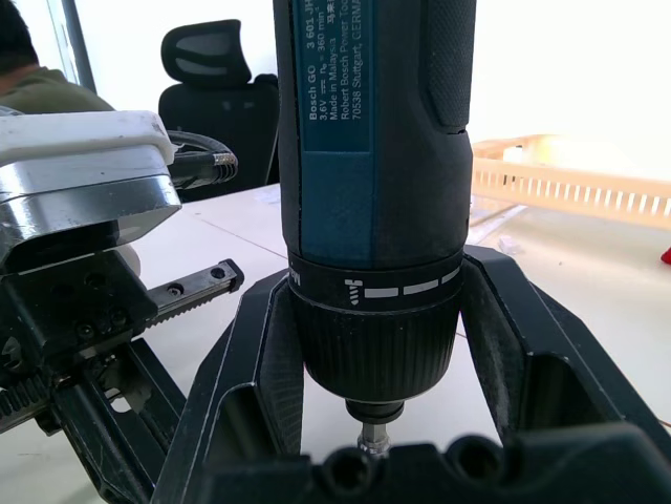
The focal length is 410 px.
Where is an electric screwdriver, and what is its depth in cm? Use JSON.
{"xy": [375, 156], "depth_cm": 6.7}
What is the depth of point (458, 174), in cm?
7.2
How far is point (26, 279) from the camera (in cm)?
11.3
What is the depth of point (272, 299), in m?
0.080
